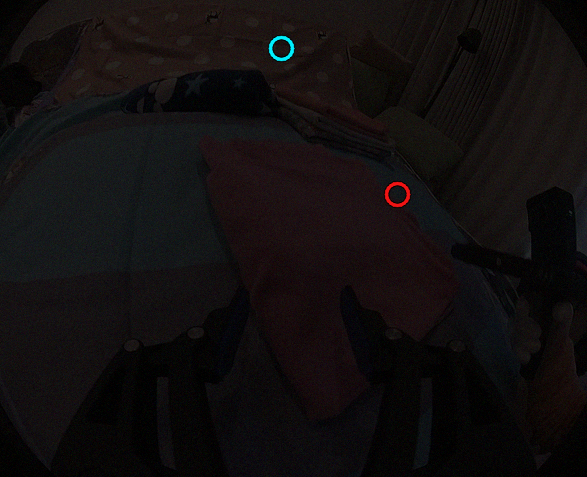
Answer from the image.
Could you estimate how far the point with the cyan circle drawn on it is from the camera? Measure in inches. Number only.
32.4
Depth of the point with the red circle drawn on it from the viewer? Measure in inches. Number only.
13.6
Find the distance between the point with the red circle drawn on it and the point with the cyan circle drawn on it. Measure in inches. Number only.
38.7
